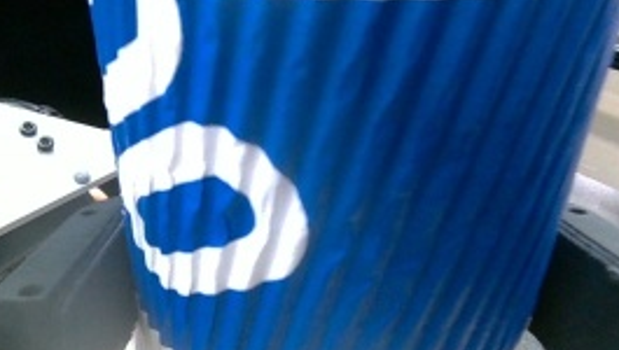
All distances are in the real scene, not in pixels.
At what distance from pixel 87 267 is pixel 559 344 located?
7.3 centimetres

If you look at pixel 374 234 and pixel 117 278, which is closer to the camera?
pixel 374 234

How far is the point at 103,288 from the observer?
0.238ft

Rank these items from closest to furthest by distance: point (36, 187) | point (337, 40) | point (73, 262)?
point (337, 40) → point (73, 262) → point (36, 187)

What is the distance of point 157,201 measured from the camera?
0.193ft

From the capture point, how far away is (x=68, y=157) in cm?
14.9

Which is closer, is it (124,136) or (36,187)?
(124,136)

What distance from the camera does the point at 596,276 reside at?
73 mm

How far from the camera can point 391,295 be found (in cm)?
5.7

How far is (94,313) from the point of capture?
0.228ft

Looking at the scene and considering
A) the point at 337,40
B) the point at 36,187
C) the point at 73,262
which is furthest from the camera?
the point at 36,187

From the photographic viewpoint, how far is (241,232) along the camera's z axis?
0.056 metres

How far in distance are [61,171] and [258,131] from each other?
0.387ft

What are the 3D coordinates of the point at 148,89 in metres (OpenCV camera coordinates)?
(-0.017, -0.009, 0.053)

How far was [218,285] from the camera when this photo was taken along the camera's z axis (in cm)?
5.9

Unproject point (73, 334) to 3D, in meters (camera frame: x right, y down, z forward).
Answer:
(-0.031, 0.021, 0.064)

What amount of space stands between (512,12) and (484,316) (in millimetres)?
37

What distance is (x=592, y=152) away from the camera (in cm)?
159.4

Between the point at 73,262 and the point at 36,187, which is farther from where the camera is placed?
the point at 36,187

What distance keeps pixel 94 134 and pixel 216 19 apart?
12.5 cm

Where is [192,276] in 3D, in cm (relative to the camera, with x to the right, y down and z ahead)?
(-1.4, 1.2, 6.0)
